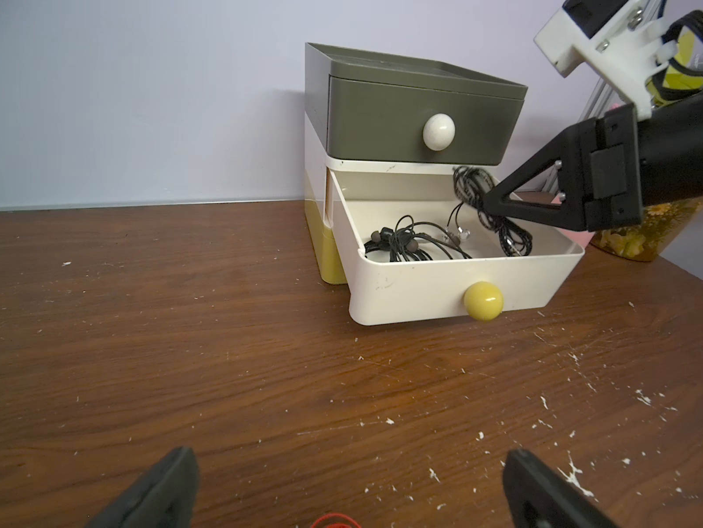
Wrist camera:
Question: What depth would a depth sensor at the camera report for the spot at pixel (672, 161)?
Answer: Approx. 172 millimetres

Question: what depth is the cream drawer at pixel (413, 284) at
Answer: Approx. 219 millimetres

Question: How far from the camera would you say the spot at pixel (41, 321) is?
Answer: Approx. 292 millimetres

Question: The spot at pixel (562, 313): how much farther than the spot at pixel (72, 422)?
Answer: Approx. 168 millimetres

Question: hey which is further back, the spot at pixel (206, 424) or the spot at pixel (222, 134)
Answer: The spot at pixel (222, 134)

